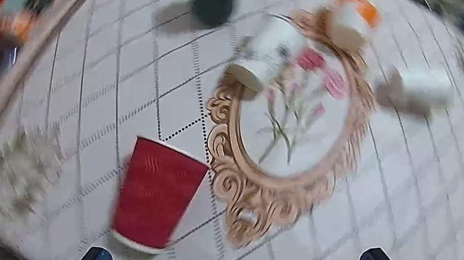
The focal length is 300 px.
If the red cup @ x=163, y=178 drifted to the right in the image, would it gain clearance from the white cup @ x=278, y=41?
no
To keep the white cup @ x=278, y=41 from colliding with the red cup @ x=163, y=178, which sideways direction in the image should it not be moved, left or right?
left
